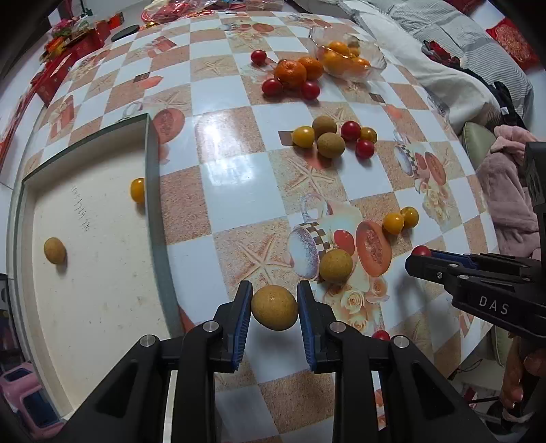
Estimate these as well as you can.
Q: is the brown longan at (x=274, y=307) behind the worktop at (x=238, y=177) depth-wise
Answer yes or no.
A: No.
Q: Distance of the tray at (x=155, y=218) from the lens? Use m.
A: 0.143 m.
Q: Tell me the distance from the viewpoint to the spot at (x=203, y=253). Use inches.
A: 6.3 in.
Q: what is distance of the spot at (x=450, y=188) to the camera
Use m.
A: 0.220 m.
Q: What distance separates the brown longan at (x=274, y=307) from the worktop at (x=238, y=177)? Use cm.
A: 11.8 cm.
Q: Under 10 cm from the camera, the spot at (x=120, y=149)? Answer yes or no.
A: No.
